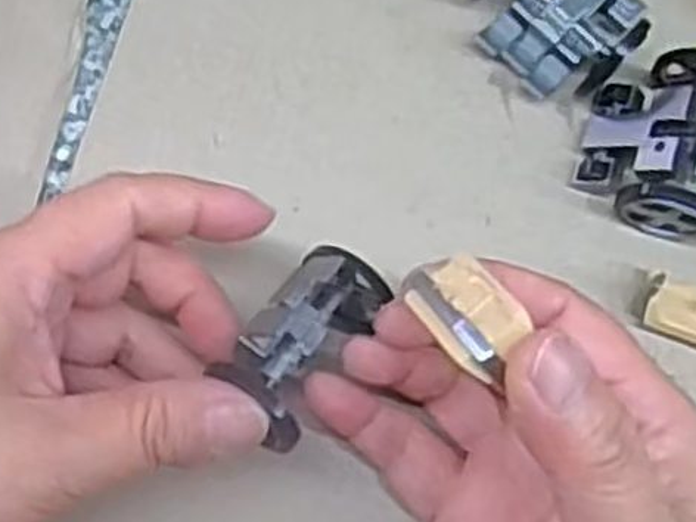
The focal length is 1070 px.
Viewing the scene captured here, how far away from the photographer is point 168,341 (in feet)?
0.94

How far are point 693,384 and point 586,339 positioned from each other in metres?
0.07

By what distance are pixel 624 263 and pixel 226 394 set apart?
0.14m

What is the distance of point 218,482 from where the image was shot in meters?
0.29

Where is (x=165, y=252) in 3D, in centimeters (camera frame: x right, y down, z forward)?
(-4.6, -0.2, 26.7)

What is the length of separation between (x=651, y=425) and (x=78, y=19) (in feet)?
0.63

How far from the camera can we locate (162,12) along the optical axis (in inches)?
12.59

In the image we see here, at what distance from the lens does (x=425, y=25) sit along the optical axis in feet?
1.09

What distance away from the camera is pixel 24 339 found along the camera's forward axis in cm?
23.0

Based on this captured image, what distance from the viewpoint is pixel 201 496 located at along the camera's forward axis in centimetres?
28.6

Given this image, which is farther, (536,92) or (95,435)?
(536,92)

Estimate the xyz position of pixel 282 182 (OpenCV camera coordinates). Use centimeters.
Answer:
(-2.0, -2.3, 31.5)

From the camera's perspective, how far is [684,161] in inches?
11.98

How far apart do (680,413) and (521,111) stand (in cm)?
11.0

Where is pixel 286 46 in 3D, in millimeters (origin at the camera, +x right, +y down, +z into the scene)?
(-19, -65, 323)

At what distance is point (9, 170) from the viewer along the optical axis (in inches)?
11.84

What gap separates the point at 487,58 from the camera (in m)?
0.33

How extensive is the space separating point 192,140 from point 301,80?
0.04m

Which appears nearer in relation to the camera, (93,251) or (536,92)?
(93,251)

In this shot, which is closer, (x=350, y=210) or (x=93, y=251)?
(x=93, y=251)
